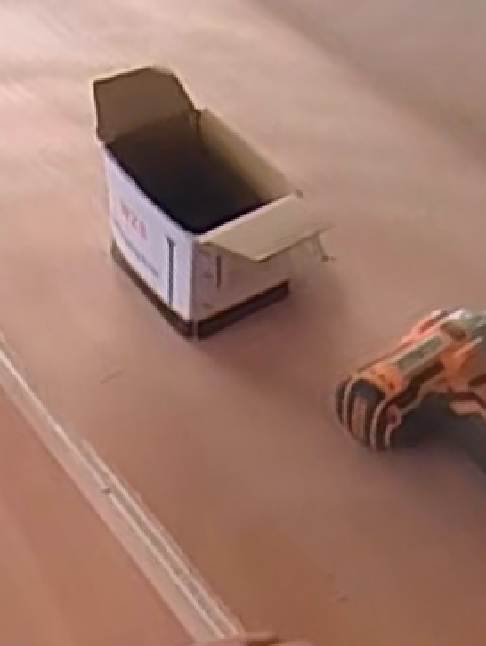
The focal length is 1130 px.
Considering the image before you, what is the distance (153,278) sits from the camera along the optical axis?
85.7cm

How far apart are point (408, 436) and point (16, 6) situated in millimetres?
726

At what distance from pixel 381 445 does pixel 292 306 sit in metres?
0.168

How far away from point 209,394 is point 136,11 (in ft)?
1.924

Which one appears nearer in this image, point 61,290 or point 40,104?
point 61,290

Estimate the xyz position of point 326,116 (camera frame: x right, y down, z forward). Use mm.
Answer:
(78, -194, 1071)

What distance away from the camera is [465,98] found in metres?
1.060

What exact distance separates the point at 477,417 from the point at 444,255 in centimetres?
21.6

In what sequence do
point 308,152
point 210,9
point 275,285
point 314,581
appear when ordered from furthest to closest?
point 210,9, point 308,152, point 275,285, point 314,581

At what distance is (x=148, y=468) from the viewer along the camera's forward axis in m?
0.763

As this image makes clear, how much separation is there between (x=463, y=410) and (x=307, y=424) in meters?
0.104

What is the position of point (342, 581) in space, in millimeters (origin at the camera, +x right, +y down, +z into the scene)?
(61, 159, 692)

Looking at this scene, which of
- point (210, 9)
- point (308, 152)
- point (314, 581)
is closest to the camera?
point (314, 581)

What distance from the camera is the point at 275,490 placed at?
0.736m

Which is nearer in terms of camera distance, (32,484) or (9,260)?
(32,484)

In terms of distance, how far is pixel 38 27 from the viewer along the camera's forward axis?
116.9 centimetres

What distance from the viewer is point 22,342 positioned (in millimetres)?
835

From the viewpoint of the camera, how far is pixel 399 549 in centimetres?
70.7

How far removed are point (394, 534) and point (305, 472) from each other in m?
0.071

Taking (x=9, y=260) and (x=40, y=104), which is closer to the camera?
(x=9, y=260)

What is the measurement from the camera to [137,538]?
68.1 cm

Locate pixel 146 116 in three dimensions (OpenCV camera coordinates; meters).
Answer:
(-0.075, -0.161, 0.884)

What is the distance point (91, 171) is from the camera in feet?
3.261
